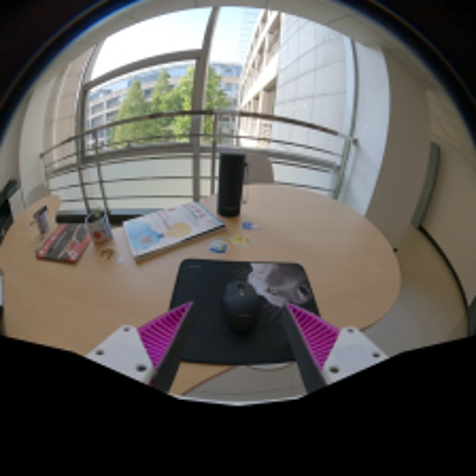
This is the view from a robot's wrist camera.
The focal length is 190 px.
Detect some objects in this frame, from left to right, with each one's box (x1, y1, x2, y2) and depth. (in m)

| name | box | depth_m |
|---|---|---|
| white mug | [85, 212, 113, 244] | 0.410 |
| white magazine | [123, 202, 225, 259] | 0.506 |
| black mouse pad | [170, 259, 319, 366] | 0.379 |
| blue sticker | [210, 240, 227, 253] | 0.484 |
| black tumbler | [217, 153, 246, 217] | 0.523 |
| black computer mouse | [223, 280, 259, 334] | 0.304 |
| yellow sticker | [230, 234, 249, 246] | 0.515 |

